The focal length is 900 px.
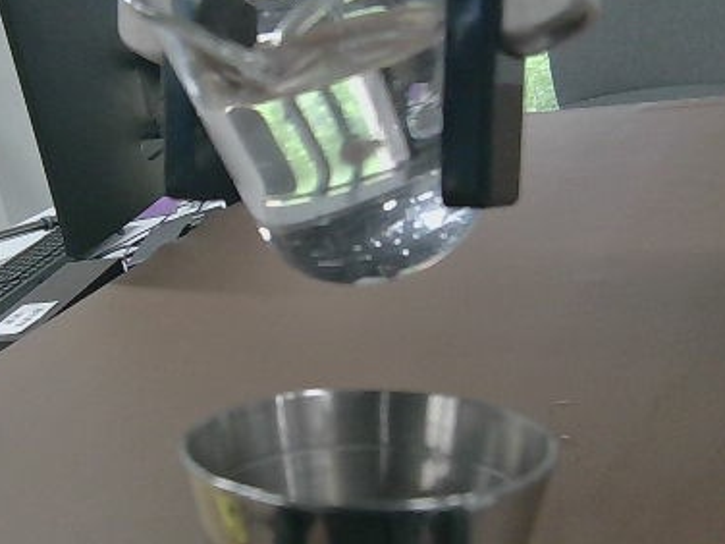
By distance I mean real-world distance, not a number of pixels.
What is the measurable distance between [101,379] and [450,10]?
2.034 feet

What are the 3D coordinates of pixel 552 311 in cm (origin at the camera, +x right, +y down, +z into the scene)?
(13.9, 2.9, 67.4)

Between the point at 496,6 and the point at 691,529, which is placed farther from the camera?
the point at 691,529

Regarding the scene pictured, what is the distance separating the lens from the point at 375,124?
0.479 feet

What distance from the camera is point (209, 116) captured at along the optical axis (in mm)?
154

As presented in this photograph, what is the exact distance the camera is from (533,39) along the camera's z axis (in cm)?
14.2

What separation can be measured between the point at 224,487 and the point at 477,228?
791mm

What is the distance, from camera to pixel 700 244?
2.440ft

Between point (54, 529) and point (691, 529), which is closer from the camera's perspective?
point (691, 529)

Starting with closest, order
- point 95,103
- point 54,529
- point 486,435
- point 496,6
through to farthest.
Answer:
1. point 486,435
2. point 496,6
3. point 54,529
4. point 95,103

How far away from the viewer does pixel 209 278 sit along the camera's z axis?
0.878 meters

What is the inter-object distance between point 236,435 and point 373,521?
0.031 metres

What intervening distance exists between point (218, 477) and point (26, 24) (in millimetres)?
851

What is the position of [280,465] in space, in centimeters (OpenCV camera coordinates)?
(-1.1, 2.6, 11.9)

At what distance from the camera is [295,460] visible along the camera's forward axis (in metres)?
0.121

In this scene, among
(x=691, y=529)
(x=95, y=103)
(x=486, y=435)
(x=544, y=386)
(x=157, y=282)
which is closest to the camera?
(x=486, y=435)

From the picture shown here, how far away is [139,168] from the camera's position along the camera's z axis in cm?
105.8

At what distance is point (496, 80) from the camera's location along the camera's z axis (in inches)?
5.60

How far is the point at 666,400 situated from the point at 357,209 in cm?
43.3

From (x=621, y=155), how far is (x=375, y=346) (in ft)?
1.546

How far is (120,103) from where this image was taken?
3.362ft

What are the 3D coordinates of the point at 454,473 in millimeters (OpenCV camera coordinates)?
(12, 26, 119)

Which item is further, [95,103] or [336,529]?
[95,103]
